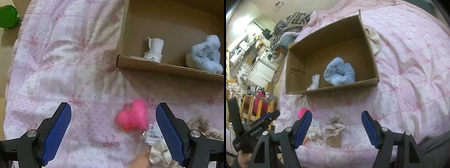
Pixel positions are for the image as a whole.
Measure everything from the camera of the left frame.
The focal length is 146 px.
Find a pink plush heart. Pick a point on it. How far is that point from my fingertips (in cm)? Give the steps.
Where the fingertips would meet: at (113, 103), depth: about 13.1 cm
Pink plush heart: at (133, 115), depth: about 19.3 cm
Ahead = object depth - fingertip depth = 19.3 - 13.1 = 6.2 cm
Right of the fingertips: about 2.8 cm
Down from the fingertips: about 3.5 cm
Straight-line distance = sqrt(ahead^2 + right^2 + down^2) = sqrt(6.2^2 + 2.8^2 + 3.5^2) = 7.7 cm
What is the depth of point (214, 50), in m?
0.226
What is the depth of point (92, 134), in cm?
20.4
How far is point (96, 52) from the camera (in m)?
0.278
